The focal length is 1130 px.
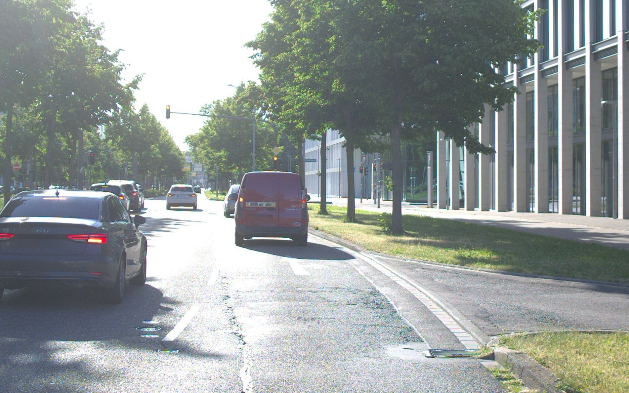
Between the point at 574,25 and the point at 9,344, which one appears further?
the point at 574,25

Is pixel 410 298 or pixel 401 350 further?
pixel 410 298

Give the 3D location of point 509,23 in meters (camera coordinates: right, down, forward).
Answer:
(4.98, -4.39, 28.99)

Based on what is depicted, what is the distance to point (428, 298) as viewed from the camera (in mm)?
15483

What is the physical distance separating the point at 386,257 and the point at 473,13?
29.4 ft

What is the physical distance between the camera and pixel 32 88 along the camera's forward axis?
38663 millimetres

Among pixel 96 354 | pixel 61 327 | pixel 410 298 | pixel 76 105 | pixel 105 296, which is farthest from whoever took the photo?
pixel 76 105

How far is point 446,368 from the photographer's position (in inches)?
384

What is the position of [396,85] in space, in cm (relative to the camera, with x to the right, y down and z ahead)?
(230, -310, 3190)

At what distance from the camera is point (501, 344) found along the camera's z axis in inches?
432

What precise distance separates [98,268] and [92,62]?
38.6 metres

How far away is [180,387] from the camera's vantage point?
8.62 meters

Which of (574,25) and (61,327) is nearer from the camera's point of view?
(61,327)

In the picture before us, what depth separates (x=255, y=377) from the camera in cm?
902

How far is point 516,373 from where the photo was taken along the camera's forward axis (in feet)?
31.1

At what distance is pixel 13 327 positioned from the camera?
11801 mm

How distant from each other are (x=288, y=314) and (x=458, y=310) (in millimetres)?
2118

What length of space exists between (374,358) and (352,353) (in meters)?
0.30

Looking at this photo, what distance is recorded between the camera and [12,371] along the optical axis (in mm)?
9140

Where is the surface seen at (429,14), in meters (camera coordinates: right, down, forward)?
(3.18, -4.98, 31.24)

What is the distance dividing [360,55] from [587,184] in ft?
95.1

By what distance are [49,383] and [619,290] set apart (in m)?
10.3

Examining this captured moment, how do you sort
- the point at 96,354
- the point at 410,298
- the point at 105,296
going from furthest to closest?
1. the point at 410,298
2. the point at 105,296
3. the point at 96,354
